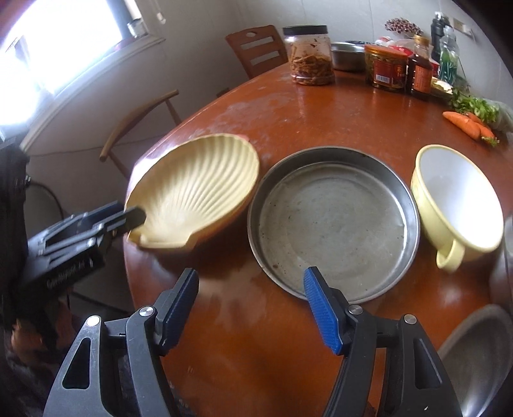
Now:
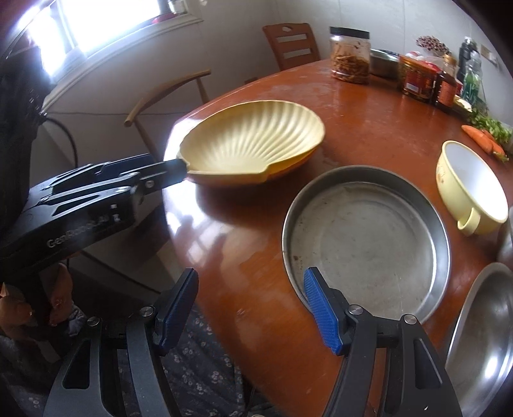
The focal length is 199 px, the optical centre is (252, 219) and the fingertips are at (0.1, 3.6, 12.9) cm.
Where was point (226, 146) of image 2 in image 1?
[171, 195]
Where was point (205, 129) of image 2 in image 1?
[152, 177]
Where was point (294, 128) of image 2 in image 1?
[235, 166]
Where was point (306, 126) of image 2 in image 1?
[245, 163]
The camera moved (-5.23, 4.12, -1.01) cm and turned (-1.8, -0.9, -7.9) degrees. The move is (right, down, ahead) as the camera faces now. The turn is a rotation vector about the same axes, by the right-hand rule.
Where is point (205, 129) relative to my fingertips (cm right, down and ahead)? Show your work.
Same point in image 1: (152, 177)
Lens distortion: too large to triangulate
Depth by eye: about 22.4 cm
Right of the camera: about -5.9 cm
Down from the camera: about -11.2 cm
Offset = (right, down, depth) - fingertips = (-5.9, -11.2, 22.4) - (0.1, 3.6, 12.9) = (-6.0, -14.8, 9.5) cm
Between the fingers? no
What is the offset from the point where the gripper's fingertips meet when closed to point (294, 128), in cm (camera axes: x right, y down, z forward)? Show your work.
Same point in image 1: (235, 166)
Lens distortion: too large to triangulate
Depth by eye: about 20.2 cm
Right of the camera: about 4.7 cm
Down from the camera: about -10.2 cm
Offset = (right, down, depth) - fingertips = (4.7, -10.2, 20.2) - (0.1, 3.6, 12.9) = (4.6, -13.8, 7.3) cm
Between the fingers? no
